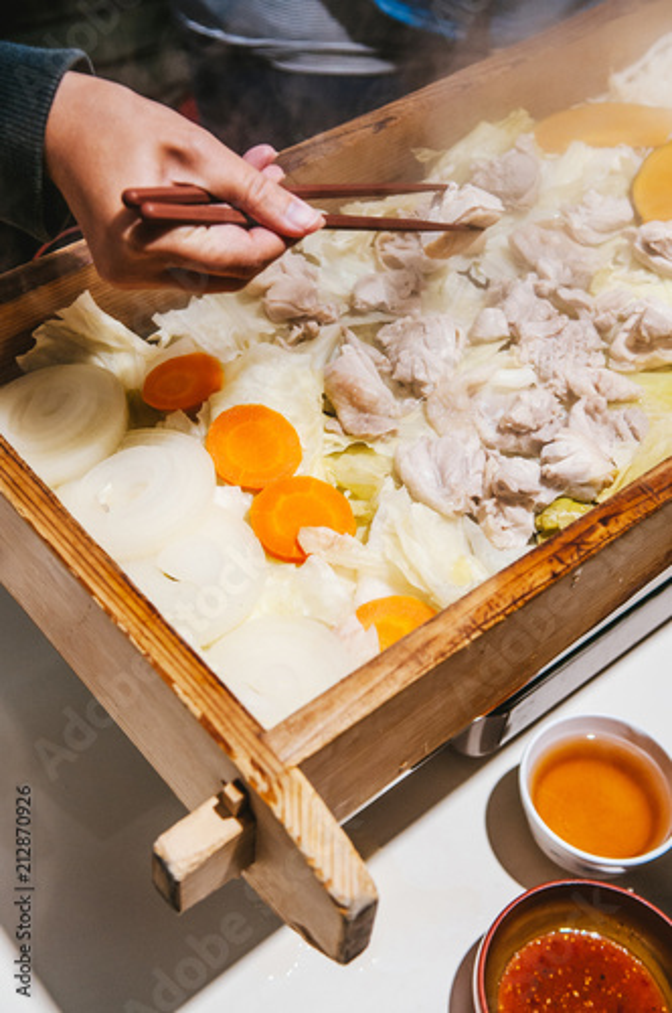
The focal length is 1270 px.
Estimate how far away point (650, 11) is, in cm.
101.2
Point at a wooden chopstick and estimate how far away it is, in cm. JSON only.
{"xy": [227, 215], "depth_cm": 65.5}
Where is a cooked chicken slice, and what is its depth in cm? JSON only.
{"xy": [361, 394], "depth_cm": 75.6}
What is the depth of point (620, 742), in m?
0.647
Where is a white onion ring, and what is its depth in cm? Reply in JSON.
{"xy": [144, 495], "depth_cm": 68.1}
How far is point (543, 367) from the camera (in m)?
0.779
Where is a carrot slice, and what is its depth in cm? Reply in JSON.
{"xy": [298, 513], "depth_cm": 70.8}
